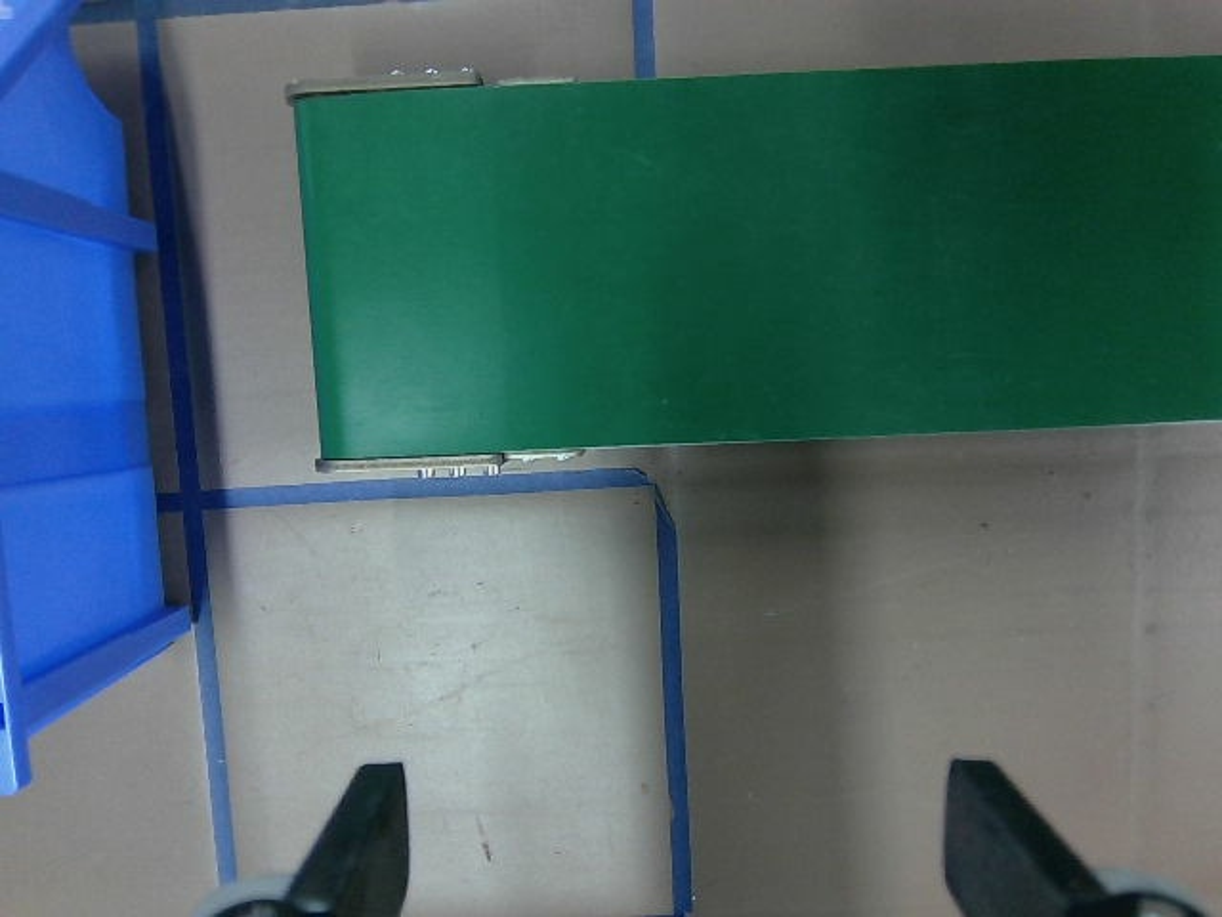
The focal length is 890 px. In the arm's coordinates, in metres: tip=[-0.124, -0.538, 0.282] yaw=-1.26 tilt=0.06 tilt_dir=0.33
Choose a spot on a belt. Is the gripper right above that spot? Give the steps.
Belt: at (764, 251)
Going straight down, the gripper lands at: (646, 547)
Error right in the picture ≈ 0.050 m
Error up in the picture ≈ 0.134 m
Picture right, in the arm's axes = (cos(yaw), sin(yaw)) = (cos(-1.26), sin(-1.26)) = (0.306, -0.952)
Picture up, in the arm's axes = (-sin(yaw), cos(yaw)) = (0.952, 0.306)
Move = error right × picture right + error up × picture up = 0.050 × (0.306, -0.952) + 0.134 × (0.952, 0.306) = (0.143, -0.007) m
Goal = tip + move = (-0.124, -0.538) + (0.143, -0.007) = (0.019, -0.545) m
Length of the move = √(0.143² + (-0.007)²) = 0.143 m
Lined up (within 0.02 m)? 0.143 ≥ 0.02, so no
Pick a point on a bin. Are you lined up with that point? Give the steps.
Bin: at (67, 383)
Going straight down, the gripper lands at: (646, 547)
Error right in the picture ≈ -0.245 m
Error up in the picture ≈ 0.086 m
Picture right, in the arm's axes = (cos(yaw), sin(yaw)) = (cos(-1.26), sin(-1.26)) = (0.306, -0.952)
Picture up, in the arm's axes = (-sin(yaw), cos(yaw)) = (0.952, 0.306)
Move = error right × picture right + error up × picture up = -0.245 × (0.306, -0.952) + 0.086 × (0.952, 0.306) = (0.007, 0.260) m
Goal = tip + move = (-0.124, -0.538) + (0.007, 0.260) = (-0.117, -0.278) m
Length of the move = √(0.007² + 0.260²) = 0.260 m
Lined up (within 0.02 m)? 0.260 ≥ 0.02, so no
